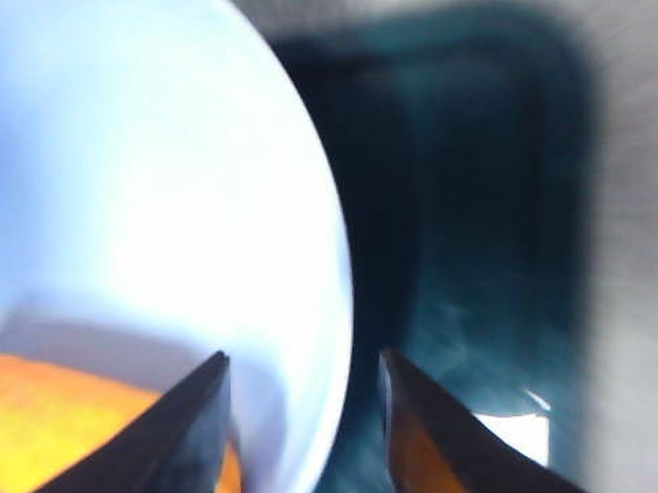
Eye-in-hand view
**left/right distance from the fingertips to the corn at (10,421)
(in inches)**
left 3.5 inches

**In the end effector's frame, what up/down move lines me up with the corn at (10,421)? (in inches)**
down 2.1 inches

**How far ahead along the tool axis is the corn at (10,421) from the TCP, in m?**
around 0.049 meters

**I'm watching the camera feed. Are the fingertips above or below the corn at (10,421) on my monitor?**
above

